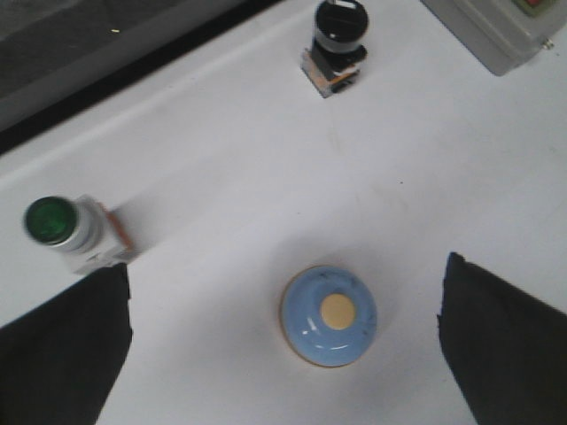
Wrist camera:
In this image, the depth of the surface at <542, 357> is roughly 0.07 m.
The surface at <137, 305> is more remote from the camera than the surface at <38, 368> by 0.21 m.
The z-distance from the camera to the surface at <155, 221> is 0.29 m.
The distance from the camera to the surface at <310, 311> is 0.25 m.
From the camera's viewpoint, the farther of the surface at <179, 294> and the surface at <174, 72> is the surface at <174, 72>.
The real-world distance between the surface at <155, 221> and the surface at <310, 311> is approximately 0.12 m.
